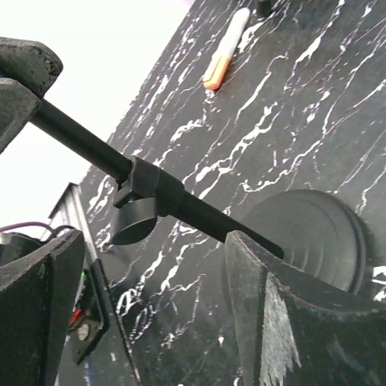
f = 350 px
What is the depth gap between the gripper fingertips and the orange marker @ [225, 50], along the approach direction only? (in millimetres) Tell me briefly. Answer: Around 343 millimetres to go.
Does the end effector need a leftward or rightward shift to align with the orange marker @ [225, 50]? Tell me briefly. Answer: Going by the photo, right.
